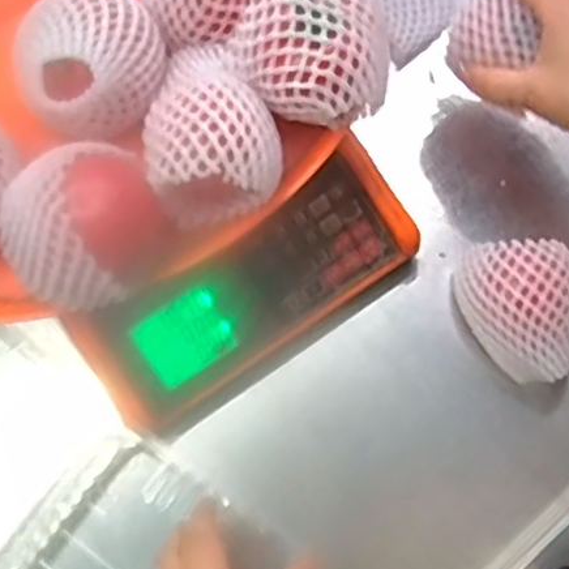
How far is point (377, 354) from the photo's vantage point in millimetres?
557

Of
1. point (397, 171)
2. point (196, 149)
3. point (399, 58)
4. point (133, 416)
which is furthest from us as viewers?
point (397, 171)

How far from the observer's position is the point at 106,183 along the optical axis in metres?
0.413

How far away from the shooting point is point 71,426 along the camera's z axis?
548 mm

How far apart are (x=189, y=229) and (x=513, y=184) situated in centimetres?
30.1

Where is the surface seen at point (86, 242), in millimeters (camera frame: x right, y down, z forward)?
(-98, -21, 393)

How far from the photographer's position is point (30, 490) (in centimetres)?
54.2

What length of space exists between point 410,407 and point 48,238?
0.278 metres

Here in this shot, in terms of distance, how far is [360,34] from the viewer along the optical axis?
42.2 cm

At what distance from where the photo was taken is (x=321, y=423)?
0.540 meters

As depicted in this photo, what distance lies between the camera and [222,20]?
447 millimetres

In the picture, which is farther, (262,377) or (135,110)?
(262,377)

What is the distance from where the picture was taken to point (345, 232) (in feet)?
1.753

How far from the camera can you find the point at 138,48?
43.6 centimetres

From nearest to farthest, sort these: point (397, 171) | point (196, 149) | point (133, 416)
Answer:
point (196, 149), point (133, 416), point (397, 171)

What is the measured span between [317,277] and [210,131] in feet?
0.521

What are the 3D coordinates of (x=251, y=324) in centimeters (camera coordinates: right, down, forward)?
(-2.2, 2.6, 53.5)

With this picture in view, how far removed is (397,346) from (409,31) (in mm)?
242

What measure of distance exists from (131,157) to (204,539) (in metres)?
0.216

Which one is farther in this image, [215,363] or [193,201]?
[215,363]

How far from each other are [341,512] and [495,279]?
0.601ft

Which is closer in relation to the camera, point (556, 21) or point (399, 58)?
point (556, 21)

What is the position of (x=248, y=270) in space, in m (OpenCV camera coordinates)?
(-0.024, -0.009, 0.524)
